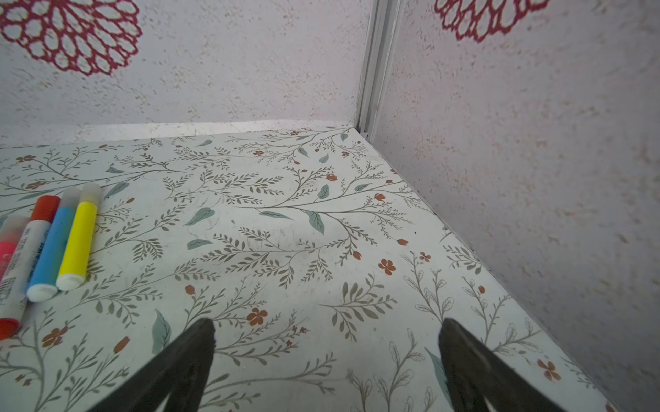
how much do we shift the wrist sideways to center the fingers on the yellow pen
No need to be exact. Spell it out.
left by twenty centimetres

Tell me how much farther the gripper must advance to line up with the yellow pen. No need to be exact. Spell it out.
eight centimetres

